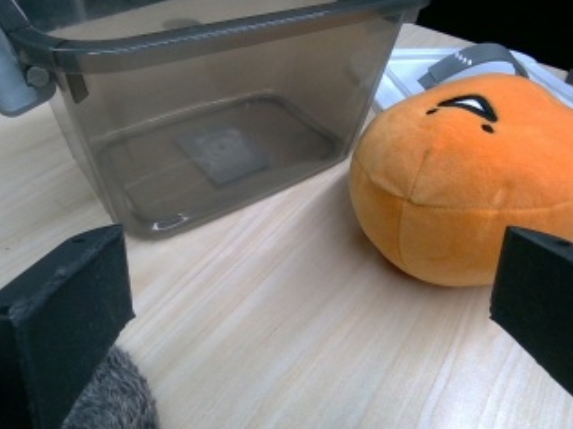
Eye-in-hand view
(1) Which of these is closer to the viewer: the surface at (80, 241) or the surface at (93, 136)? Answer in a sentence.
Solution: The closer one is the surface at (80, 241).
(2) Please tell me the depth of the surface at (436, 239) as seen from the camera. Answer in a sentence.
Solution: Its depth is about 18.5 centimeters.
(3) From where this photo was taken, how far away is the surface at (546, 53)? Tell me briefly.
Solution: About 57.4 centimeters.
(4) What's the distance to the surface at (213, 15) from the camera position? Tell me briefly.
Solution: Approximately 29.8 centimeters.
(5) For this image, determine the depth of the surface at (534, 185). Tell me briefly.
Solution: Approximately 16.8 centimeters.
